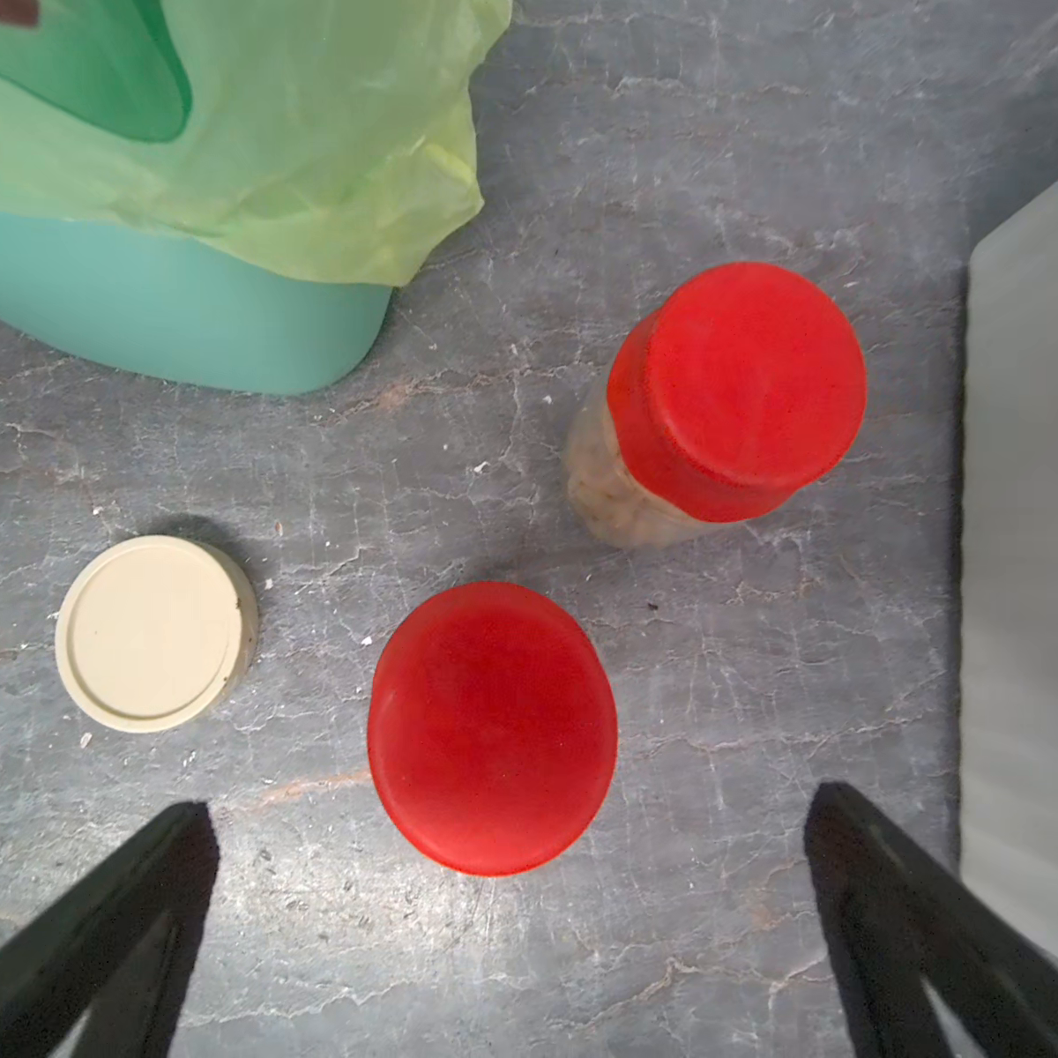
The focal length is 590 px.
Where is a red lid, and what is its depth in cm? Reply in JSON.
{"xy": [489, 696], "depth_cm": 15.5}
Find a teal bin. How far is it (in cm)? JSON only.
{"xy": [149, 302], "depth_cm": 18.6}
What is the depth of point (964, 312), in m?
0.319
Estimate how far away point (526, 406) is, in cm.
30.1
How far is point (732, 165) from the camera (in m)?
0.325
